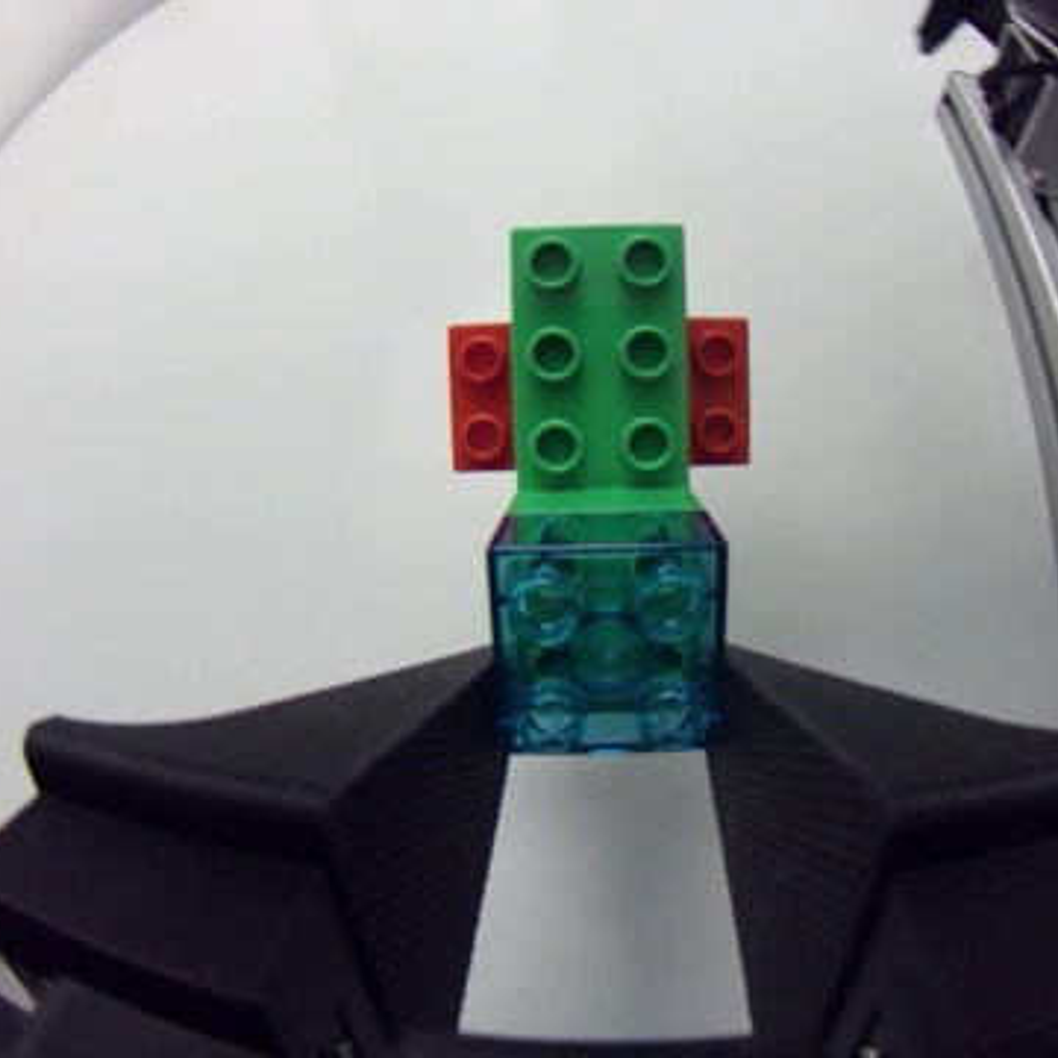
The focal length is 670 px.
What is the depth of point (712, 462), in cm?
13.6
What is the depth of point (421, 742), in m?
0.060
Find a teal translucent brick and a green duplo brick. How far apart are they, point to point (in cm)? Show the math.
Teal translucent brick: pixel (606, 577), depth ≈ 9.4 cm
Green duplo brick: pixel (598, 277), depth ≈ 11.4 cm
Difference across the image ≈ 4.9 cm
Depth difference = 11.4 - 9.4 = 2.0 cm
Straight-line distance = √(difference across the image² + depth difference²) = √(4.9² + 2.0²) = 5.3 cm
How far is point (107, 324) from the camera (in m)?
0.288
